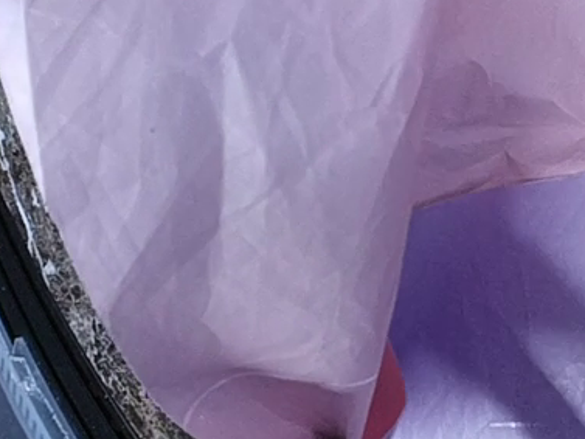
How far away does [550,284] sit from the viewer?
113mm

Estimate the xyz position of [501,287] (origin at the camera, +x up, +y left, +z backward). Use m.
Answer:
(-0.017, -0.050, -0.121)

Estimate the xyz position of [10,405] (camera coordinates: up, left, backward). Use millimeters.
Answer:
(-135, 204, -331)

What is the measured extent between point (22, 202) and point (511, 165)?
278mm

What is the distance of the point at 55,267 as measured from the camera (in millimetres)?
268

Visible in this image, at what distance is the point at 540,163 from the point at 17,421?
36.6 centimetres

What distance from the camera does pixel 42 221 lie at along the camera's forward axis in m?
0.275

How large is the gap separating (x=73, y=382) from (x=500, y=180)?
24.5 centimetres

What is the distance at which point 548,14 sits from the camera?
0.108 meters

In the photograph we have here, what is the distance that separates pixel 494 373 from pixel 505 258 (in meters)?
0.030

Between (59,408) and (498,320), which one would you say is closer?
(498,320)

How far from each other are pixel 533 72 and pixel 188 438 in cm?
18.4

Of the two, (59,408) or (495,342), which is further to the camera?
(59,408)

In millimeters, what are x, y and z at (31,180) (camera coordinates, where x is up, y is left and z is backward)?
(21, 151, -283)

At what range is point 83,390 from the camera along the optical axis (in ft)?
0.855

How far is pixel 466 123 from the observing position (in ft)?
0.409

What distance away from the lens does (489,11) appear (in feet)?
0.384

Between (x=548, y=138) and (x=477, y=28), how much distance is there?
3.3 centimetres

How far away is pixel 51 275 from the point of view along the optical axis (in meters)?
0.271

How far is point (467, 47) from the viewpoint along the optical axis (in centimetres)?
12.2
